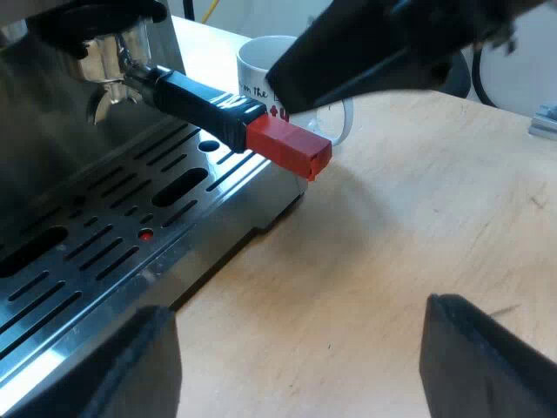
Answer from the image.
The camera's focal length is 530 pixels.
> In three-dimensional space, how far apart are pixel x=7, y=217 and the wooden table at x=392, y=261?
That's roughly 293 millimetres.
> depth of pixel x=181, y=134
Its depth is about 469 millimetres.
> Where along the depth axis is pixel x=184, y=221, counting from the camera?
Depth: 383 millimetres.
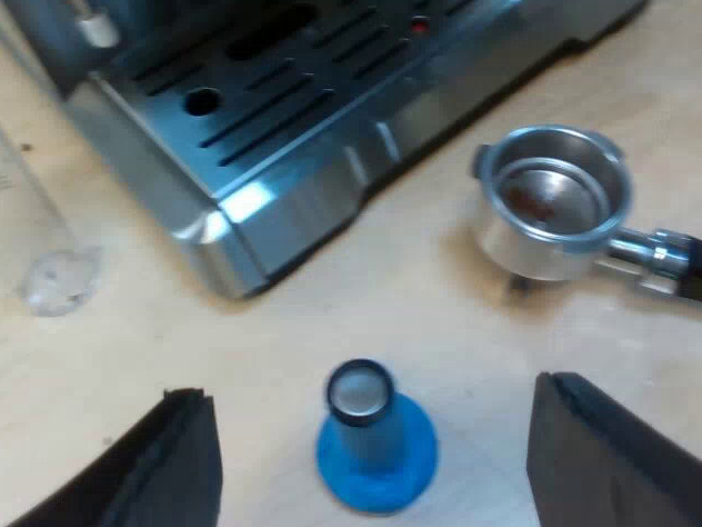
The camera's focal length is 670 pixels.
> In three-dimensional space, how far apart are the metal holder at x=551, y=201 and the blue tamper at x=375, y=440?
That's roughly 130 millimetres.
> depth of the blue tamper at x=375, y=440
Its depth is about 228 millimetres.
> Where along the depth axis is pixel x=272, y=458, counting from the camera?
Depth: 286 millimetres.
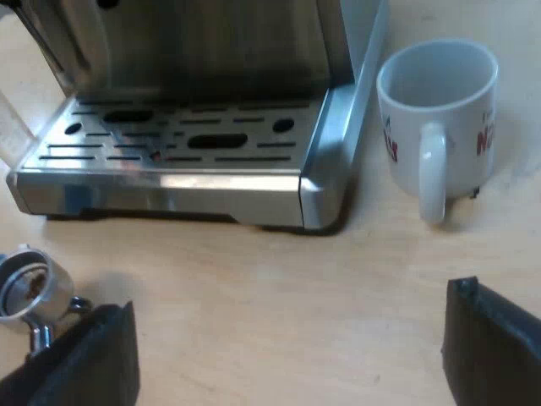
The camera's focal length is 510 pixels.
> In three-dimensional space, how far apart are the white mug at x=440, y=118 and the metal holder at x=25, y=288?
That's roughly 328 millimetres.
> depth of the metal holder at x=25, y=288
Its depth is about 397 millimetres.
> Where along the depth axis is pixel x=370, y=181, counting from the camera?
Depth: 441 millimetres.
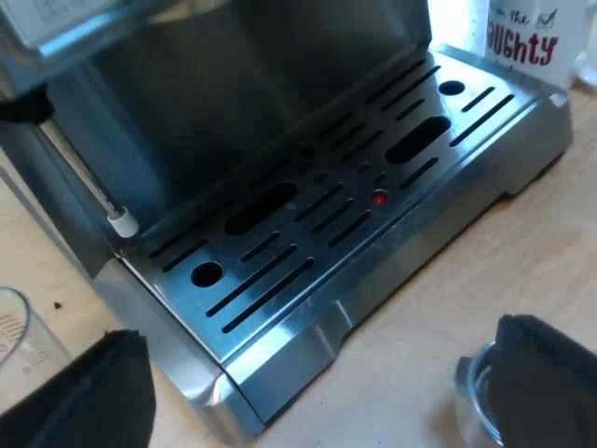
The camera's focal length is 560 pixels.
> In three-dimensional space, how far apart are the steam wand at x=84, y=177 and the white mug at x=532, y=42?
That's roughly 340 millimetres.
> depth of the white mug at x=532, y=42
Its depth is about 435 millimetres.
> Where along the depth axis is the steam wand at x=84, y=177, counting from the camera?
Depth: 300 millimetres.
